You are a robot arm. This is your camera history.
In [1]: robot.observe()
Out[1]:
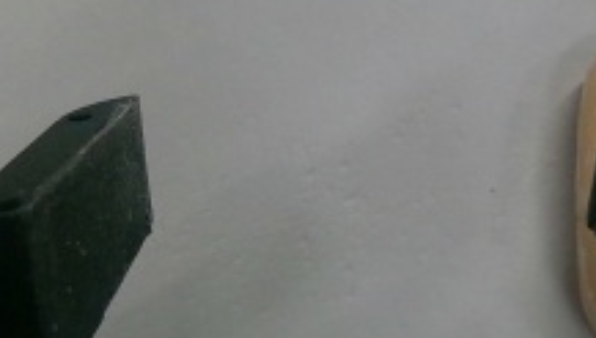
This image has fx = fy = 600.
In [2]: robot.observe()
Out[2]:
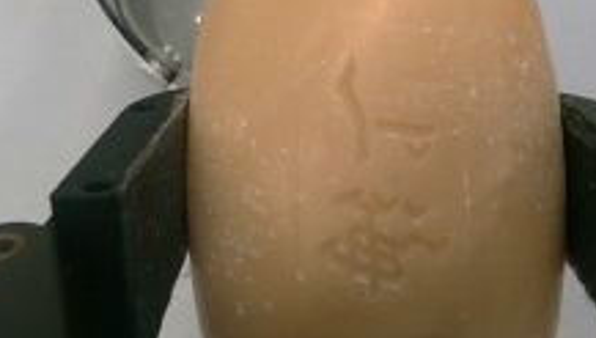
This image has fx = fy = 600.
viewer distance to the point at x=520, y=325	85 millimetres
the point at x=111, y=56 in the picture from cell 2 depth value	201 millimetres
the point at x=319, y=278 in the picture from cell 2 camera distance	80 millimetres
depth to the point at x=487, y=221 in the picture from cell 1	154 millimetres
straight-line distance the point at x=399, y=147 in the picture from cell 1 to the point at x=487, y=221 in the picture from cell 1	30 millimetres
